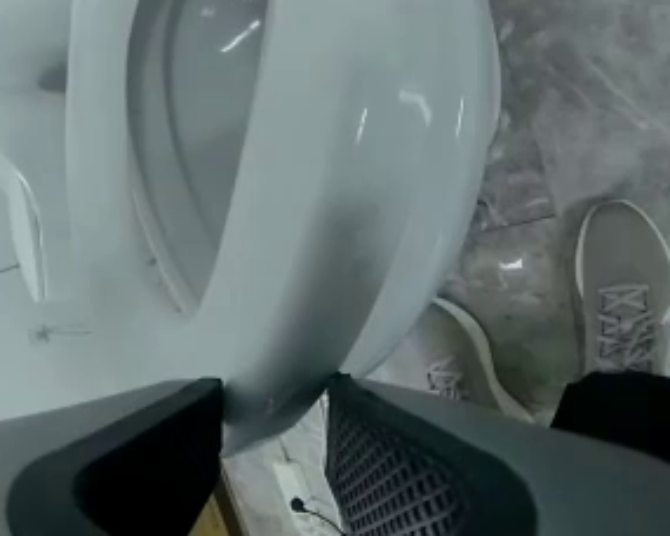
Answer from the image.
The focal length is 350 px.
**Find which of the spot at (525, 114) and the spot at (269, 497) lies farther from the camera. Use a full sentence.**
Between the spot at (525, 114) and the spot at (269, 497), the more distant from the lens is the spot at (269, 497).

**What is the distance between the spot at (603, 226) and the spot at (579, 17), measured point to point? Use a full sentence.**
The distance separating the spot at (603, 226) and the spot at (579, 17) is roughly 0.256m.

**I need to know if the spot at (603, 226) is closer than 1m to the camera. (Y/N)**
Y

**How far is the spot at (570, 224) away from the spot at (579, 55)? Use a full sentence.**
The straight-line distance between the spot at (570, 224) and the spot at (579, 55) is 0.210m.

**How far does the spot at (52, 370) lie from the point of view of this shot? Use a full sentence.**
The estimated depth of the spot at (52, 370) from the camera is 1.296m.

**Depth of the spot at (579, 55) from the viewer? Use a full sentence.**
Measured from the camera, the spot at (579, 55) is 0.354m away.

**Please verify whether the lens is less than 0.2m from the spot at (570, 224). (Y/N)**
N

**How far away does the spot at (579, 17) sit from the point where this was shot? Use a full sentence.**
The range from the camera to the spot at (579, 17) is 0.337m.

